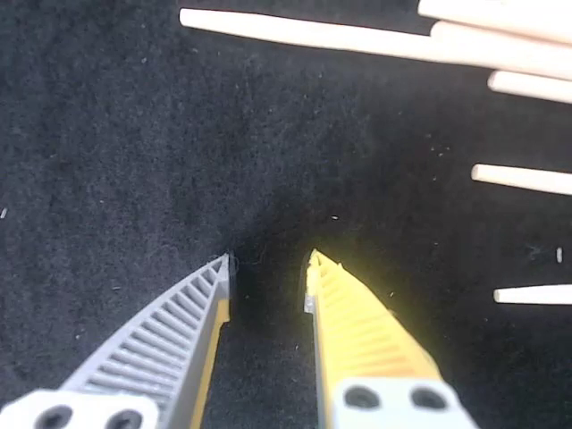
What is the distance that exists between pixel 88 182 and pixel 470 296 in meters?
0.099

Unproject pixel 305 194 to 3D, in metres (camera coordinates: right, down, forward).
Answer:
(0.005, -0.005, 0.097)

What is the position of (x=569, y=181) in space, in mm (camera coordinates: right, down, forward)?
(66, -7, 95)

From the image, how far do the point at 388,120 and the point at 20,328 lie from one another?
10.9 centimetres

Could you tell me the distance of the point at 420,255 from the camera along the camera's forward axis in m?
0.100

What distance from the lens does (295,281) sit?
0.336ft

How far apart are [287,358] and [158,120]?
69 millimetres

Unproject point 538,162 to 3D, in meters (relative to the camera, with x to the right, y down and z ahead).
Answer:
(0.059, -0.012, 0.094)

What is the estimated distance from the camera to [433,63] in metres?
0.090

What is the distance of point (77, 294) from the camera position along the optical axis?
105 mm

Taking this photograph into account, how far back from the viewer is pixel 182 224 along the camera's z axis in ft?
0.328

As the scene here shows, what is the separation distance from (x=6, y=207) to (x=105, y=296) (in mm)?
32

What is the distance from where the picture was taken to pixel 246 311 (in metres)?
0.105

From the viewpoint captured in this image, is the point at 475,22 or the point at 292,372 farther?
the point at 292,372

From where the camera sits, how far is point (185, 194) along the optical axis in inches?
3.87

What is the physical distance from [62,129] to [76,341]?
2.18 inches

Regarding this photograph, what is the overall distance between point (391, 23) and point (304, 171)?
0.123ft

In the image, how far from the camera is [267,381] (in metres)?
0.109

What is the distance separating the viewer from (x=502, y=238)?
9.8cm
